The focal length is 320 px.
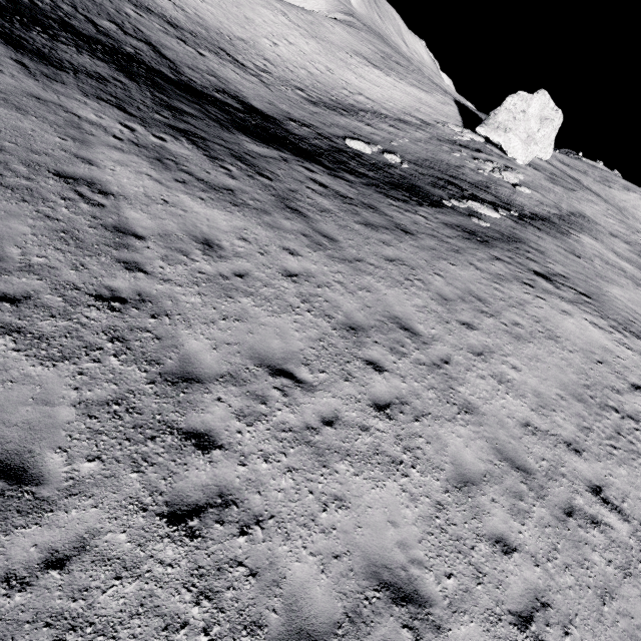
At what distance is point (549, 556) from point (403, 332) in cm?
549

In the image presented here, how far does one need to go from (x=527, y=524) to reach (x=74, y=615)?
300 inches

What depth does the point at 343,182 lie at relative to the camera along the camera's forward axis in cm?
1477

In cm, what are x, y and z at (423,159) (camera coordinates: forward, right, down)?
(2489, 797, -1248)

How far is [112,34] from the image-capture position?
1681 cm

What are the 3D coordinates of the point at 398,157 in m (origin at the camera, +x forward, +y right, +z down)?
(21.94, 5.31, -11.14)

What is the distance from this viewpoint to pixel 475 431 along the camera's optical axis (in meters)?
7.57

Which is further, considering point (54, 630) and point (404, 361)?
point (404, 361)

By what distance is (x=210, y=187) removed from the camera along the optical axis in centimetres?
1009

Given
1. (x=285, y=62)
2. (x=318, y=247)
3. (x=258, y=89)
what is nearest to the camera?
(x=318, y=247)

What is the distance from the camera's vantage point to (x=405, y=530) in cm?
555

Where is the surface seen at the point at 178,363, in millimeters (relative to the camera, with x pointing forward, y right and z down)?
(5883, -2601, 781)

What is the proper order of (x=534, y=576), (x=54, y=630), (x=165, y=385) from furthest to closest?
(x=534, y=576), (x=165, y=385), (x=54, y=630)

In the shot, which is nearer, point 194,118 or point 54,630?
point 54,630

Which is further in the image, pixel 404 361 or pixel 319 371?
pixel 404 361

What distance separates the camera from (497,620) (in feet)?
17.1

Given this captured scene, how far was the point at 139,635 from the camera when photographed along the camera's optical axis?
11.9 feet

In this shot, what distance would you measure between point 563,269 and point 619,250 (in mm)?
15254

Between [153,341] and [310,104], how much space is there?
27.5 metres

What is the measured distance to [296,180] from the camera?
13.1 m

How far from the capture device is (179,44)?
22.4m

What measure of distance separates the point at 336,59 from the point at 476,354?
4387cm

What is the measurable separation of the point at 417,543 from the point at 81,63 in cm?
1891
